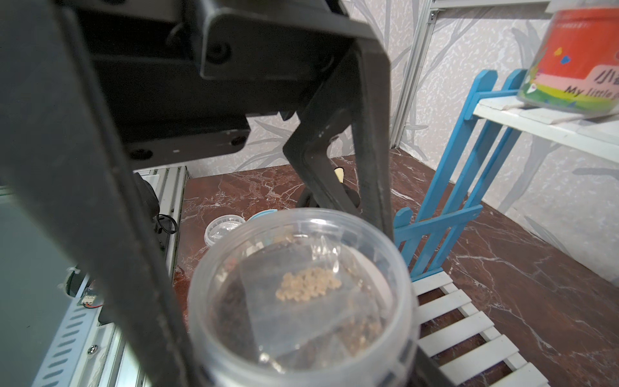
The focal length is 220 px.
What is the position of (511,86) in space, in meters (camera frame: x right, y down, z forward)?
(0.184, -0.089, 0.192)

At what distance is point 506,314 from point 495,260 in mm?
109

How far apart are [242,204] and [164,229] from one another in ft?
0.527

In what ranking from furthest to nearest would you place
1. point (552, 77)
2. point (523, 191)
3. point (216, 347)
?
point (523, 191), point (552, 77), point (216, 347)

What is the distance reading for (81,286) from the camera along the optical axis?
1.089 ft

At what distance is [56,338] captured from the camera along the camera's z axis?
27.9 centimetres

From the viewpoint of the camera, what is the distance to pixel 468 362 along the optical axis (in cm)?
26.2

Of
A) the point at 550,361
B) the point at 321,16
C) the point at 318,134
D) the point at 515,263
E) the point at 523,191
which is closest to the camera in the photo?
the point at 321,16

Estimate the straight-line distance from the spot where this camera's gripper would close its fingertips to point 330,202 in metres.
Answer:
0.050

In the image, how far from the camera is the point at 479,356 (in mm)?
267

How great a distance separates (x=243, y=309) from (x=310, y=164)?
7.2 centimetres

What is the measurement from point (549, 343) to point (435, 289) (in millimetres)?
146

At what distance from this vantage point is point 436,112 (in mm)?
666

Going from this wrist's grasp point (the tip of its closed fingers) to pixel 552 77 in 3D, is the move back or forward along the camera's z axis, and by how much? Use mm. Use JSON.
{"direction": "forward", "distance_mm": 57}

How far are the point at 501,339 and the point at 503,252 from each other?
0.202 m

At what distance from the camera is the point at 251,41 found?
63 millimetres

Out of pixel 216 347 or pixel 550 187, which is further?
pixel 550 187

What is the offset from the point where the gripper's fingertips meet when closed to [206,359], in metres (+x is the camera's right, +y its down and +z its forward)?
(-0.023, -0.015, -0.045)

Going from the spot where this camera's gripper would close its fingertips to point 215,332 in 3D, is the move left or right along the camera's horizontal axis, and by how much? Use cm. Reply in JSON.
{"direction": "left", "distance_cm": 2.3}

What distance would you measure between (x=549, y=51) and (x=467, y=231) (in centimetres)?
39.5

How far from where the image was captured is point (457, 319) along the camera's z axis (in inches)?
12.32

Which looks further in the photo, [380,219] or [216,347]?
[380,219]

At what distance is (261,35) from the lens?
0.204 feet

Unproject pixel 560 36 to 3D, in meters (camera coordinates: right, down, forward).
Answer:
(0.174, -0.100, 0.147)

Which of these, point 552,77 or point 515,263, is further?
point 515,263

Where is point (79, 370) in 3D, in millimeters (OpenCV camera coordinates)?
(-262, 192, 254)

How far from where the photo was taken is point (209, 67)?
0.064m
